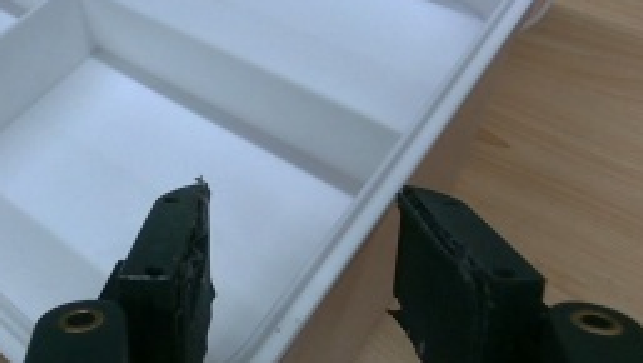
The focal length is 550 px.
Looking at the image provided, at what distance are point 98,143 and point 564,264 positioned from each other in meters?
0.191

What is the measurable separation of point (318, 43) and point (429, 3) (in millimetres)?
43

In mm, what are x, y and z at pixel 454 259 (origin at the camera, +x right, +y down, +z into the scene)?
(18, 11, 79)

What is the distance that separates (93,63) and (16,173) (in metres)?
0.053

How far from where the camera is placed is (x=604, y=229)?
0.246 meters

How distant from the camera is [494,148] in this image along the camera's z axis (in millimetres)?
271

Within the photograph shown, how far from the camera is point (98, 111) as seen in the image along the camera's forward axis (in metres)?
0.188

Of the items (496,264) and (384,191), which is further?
(384,191)

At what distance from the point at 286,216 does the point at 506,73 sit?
18.5 centimetres

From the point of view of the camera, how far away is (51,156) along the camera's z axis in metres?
0.178

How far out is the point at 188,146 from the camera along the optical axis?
0.179 metres

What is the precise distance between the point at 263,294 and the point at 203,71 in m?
0.078

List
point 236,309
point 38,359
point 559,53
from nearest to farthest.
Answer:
point 38,359 → point 236,309 → point 559,53

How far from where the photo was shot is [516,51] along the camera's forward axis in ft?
1.013

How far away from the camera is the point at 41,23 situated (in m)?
0.181

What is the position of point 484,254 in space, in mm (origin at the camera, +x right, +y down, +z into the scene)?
(22, 10, 76)

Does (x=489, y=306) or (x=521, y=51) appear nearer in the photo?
(x=489, y=306)

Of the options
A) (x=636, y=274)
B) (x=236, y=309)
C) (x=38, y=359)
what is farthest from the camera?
(x=636, y=274)

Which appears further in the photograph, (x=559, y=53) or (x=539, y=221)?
(x=559, y=53)

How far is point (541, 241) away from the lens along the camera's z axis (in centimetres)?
24.3

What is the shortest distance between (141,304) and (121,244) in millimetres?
99

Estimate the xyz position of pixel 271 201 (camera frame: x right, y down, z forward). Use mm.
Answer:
(-16, 6, 168)

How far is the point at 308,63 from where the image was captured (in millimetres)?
191
